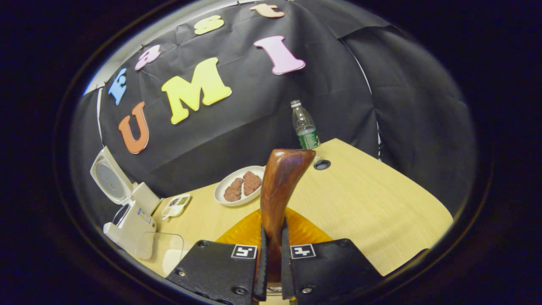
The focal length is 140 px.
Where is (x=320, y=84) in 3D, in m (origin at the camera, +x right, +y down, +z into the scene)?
(0.253, -0.414, 0.573)

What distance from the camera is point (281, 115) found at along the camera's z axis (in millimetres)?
611

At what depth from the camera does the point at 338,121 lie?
657 millimetres

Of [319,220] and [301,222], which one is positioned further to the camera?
[319,220]

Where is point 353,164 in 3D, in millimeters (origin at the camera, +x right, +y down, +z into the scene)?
(257, 34, 366)

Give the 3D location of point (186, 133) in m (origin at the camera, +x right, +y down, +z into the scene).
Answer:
(-0.426, -0.124, 0.577)

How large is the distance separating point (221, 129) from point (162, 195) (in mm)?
619

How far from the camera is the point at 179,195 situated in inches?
21.73

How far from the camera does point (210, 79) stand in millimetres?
517

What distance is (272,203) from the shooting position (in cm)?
8.4

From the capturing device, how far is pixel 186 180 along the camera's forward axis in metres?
0.634

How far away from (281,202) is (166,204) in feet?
2.495

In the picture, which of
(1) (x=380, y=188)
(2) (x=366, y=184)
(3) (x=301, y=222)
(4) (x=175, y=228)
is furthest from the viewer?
(4) (x=175, y=228)

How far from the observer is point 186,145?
0.590 metres

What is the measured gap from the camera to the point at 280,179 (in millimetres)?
80

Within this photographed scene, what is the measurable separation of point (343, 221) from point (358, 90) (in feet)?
2.548

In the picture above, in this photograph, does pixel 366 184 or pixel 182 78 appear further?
pixel 182 78

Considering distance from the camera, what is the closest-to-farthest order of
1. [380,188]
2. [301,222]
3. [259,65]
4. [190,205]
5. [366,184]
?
[301,222], [380,188], [366,184], [190,205], [259,65]

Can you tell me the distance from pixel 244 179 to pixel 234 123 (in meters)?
0.295

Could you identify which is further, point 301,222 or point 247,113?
point 247,113

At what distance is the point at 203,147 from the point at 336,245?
2.207ft

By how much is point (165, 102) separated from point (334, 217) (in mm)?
896

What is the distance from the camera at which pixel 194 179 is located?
2.110ft
